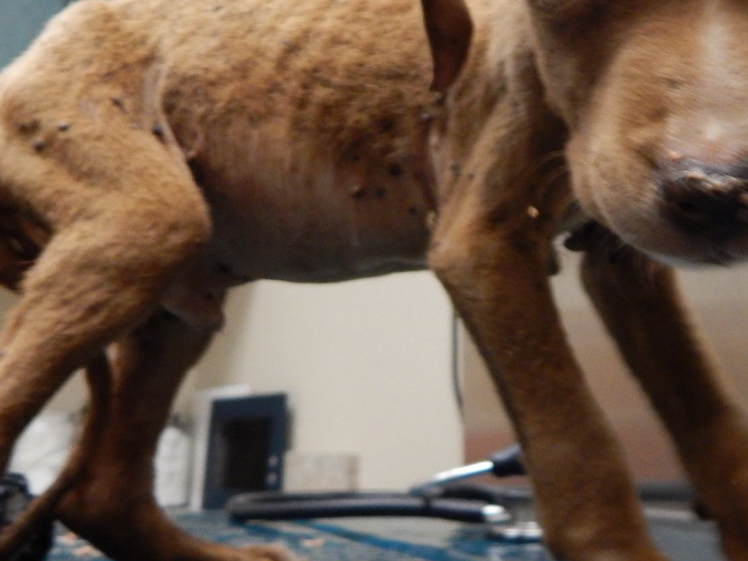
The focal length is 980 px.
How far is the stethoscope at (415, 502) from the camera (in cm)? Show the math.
Endpoints: (230, 518), (524, 464)
Real span ~ 17.4 cm
Apparent span = sqrt((524 - 230)**2 + (518 - 464)**2) = 299 px
Depth = focal length * real span / apparent span = 980 * 17.4 / 299 = 57.0 cm
